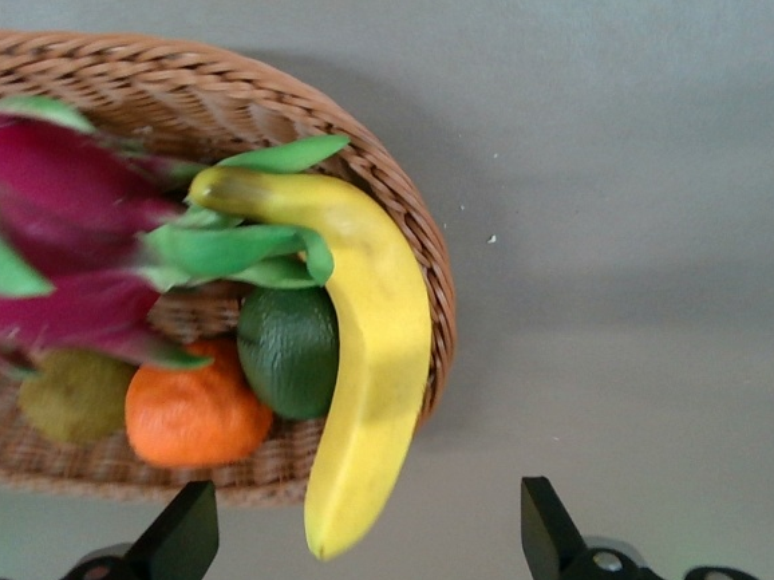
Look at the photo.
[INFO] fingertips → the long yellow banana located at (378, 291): 8 centimetres.
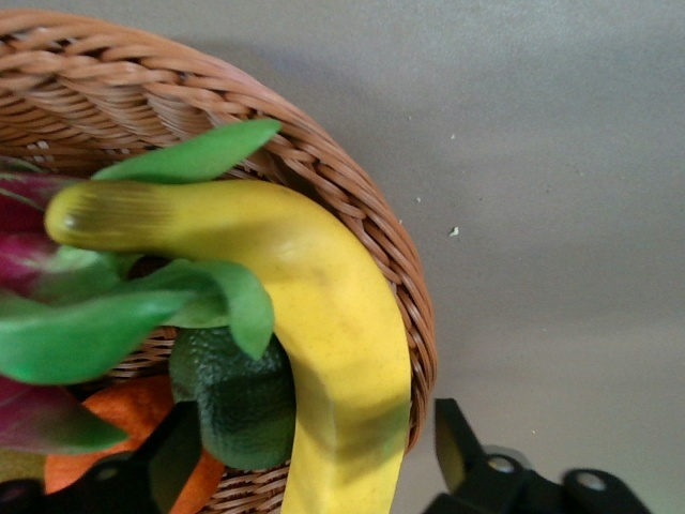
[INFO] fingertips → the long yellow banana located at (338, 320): 7 centimetres.
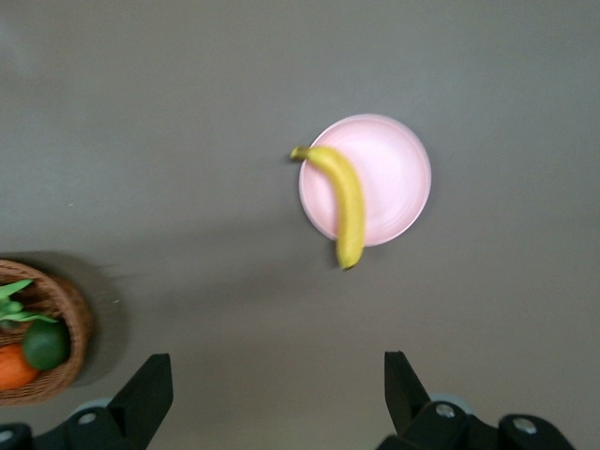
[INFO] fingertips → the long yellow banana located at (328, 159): 41 centimetres.
